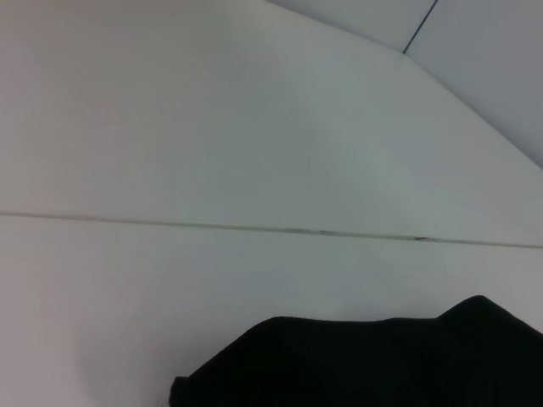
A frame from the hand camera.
Along the viewing direction, how far away is the surface at <190, 108>?

17.1 inches

Compute the depth of the surface at <315, 84> in camera coordinates.

24.8 inches

What depth does the camera see the surface at <76, 271> at?

9.8 inches

What's the depth to the surface at <207, 150>?

15.5 inches

Judging by depth only, is the surface at <371, 302> nearer to the viewer than the surface at <541, 236>? Answer yes or no.

Yes

What's the depth of the surface at <196, 139> in this frame?

15.6 inches

